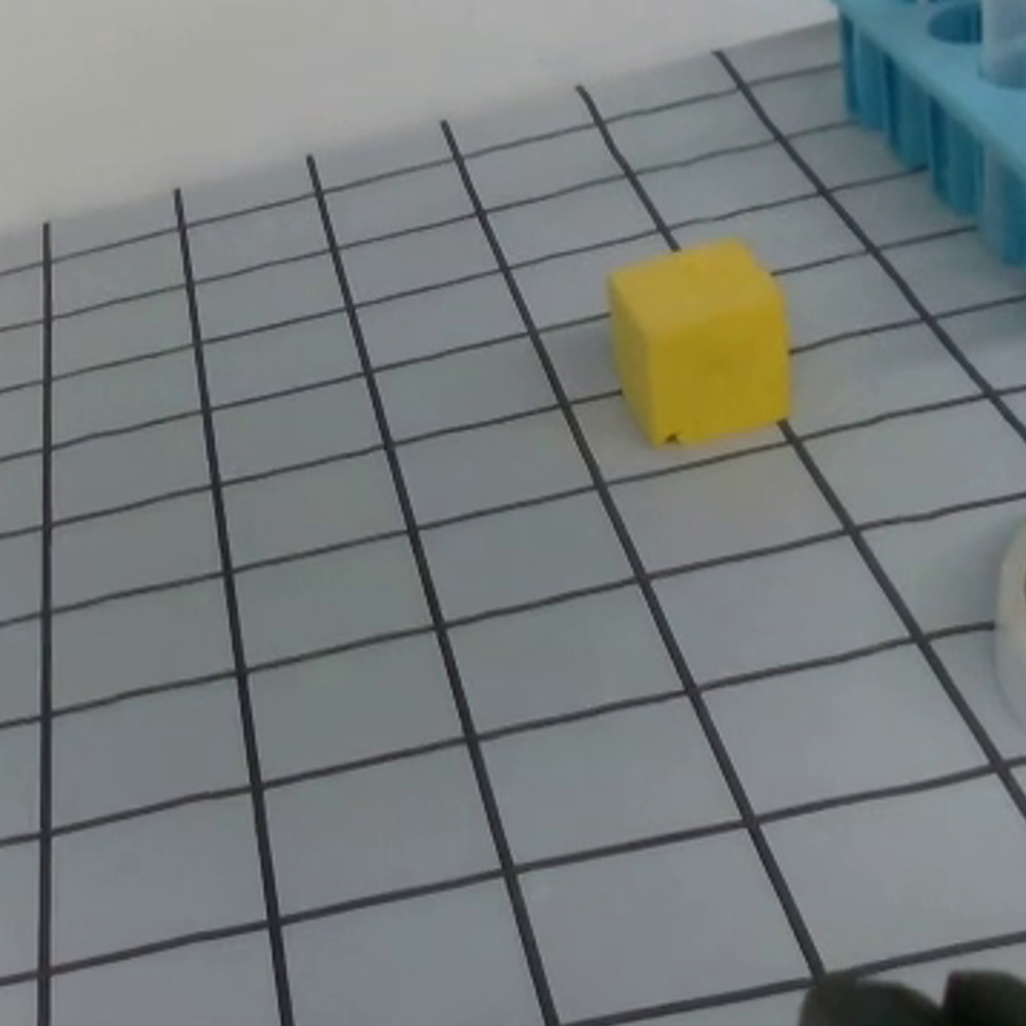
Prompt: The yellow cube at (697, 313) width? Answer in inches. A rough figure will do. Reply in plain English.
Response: The yellow cube at (697, 313) is approximately 2 inches in width.

